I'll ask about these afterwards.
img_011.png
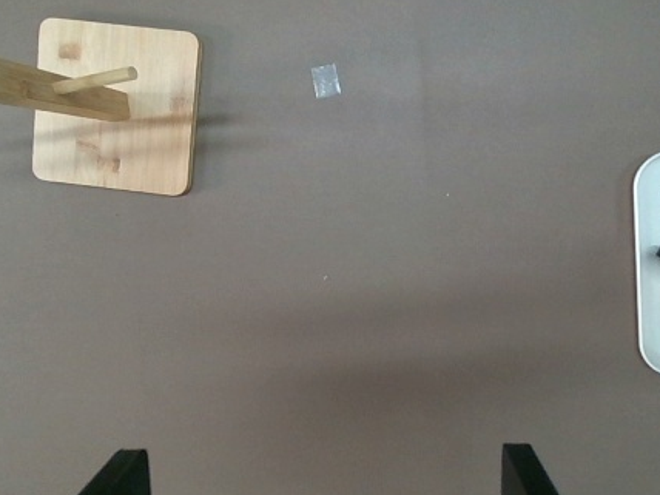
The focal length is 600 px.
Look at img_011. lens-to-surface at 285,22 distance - 57.6 cm
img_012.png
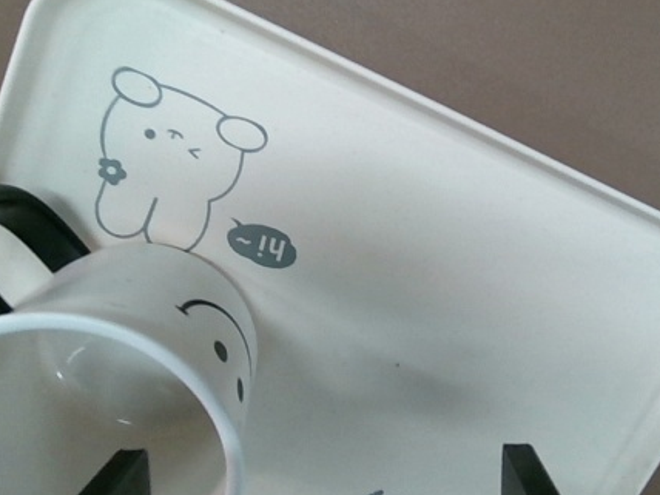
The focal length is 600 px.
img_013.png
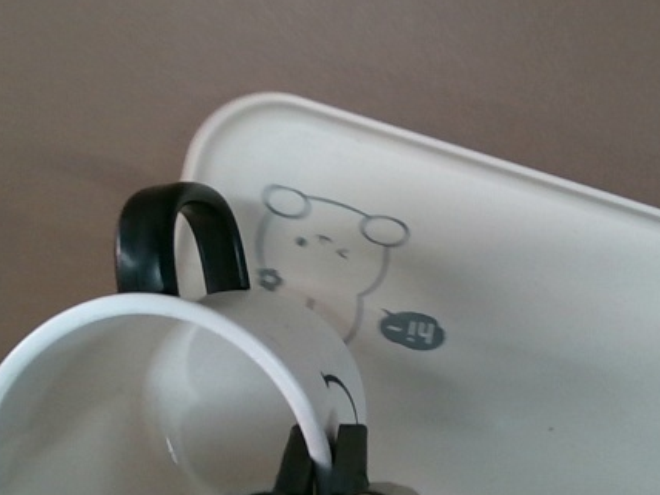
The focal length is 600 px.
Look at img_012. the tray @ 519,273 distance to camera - 24.6 cm
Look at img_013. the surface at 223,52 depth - 23.3 cm
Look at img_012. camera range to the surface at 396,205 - 23.8 cm
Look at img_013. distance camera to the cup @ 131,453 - 19.7 cm
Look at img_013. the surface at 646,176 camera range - 23.4 cm
